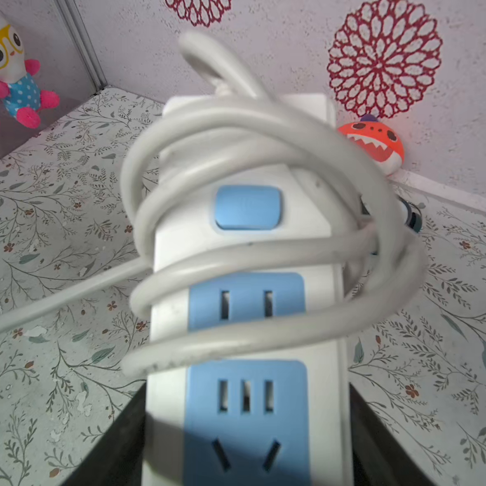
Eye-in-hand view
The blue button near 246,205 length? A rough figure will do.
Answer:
roughly 2 centimetres
